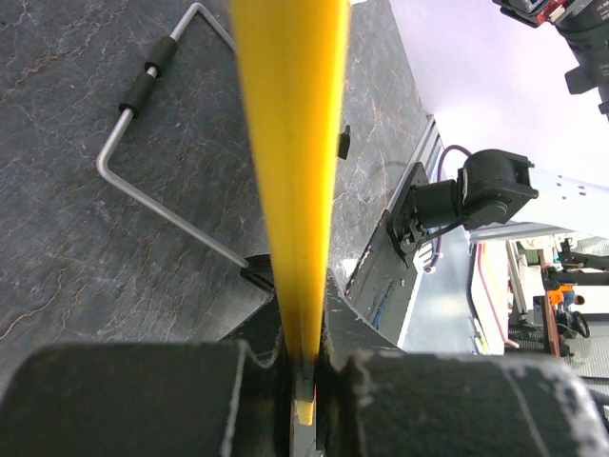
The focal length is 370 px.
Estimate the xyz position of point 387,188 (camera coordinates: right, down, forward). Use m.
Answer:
(0.102, -0.055, 0.494)

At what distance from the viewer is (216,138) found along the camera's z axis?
0.25 metres

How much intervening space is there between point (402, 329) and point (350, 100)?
28.2cm

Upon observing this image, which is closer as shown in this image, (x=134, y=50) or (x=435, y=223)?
(x=134, y=50)

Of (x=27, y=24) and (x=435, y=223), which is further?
(x=435, y=223)

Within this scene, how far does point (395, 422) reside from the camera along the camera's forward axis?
0.03m

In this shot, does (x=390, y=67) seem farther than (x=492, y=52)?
No

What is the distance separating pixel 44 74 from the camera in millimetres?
167

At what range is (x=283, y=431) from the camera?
65 mm

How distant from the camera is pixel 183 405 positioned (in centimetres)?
3.0

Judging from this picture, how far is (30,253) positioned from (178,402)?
0.528 feet

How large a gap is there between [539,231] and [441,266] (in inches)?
11.68

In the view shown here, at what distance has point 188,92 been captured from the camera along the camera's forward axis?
23.5 centimetres

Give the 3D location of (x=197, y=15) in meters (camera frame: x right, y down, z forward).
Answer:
(-0.077, -0.146, 0.252)

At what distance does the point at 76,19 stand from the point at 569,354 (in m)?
4.63

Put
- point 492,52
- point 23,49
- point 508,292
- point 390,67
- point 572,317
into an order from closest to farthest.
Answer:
point 23,49, point 390,67, point 492,52, point 508,292, point 572,317

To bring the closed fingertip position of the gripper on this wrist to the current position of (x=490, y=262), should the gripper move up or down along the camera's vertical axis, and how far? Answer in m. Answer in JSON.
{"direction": "down", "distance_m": 0.067}

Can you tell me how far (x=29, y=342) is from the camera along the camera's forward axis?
0.15 meters

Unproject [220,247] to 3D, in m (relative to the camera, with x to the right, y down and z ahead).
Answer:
(-0.057, 0.011, 0.238)

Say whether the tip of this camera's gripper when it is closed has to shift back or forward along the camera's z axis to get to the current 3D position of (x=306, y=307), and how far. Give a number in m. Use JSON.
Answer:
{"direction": "back", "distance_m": 0.081}

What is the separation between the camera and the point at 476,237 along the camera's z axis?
34.20 inches

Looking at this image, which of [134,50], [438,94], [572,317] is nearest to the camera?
[134,50]

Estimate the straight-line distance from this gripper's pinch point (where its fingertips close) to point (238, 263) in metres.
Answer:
0.11

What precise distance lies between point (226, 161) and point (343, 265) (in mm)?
164

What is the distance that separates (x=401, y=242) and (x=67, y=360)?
1.496ft

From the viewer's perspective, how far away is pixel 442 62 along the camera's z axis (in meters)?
0.69

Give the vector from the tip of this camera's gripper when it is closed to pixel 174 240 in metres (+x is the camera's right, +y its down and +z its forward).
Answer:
(-0.075, -0.013, 0.062)
